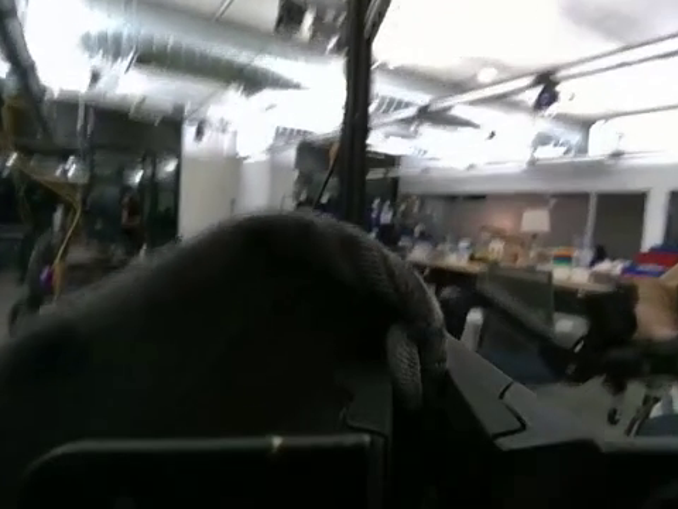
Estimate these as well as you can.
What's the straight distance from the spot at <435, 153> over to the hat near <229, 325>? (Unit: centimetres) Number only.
520
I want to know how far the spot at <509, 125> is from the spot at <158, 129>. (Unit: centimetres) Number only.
365
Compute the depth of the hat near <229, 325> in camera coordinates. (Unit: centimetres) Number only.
11
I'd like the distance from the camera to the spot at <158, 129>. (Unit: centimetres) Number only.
467
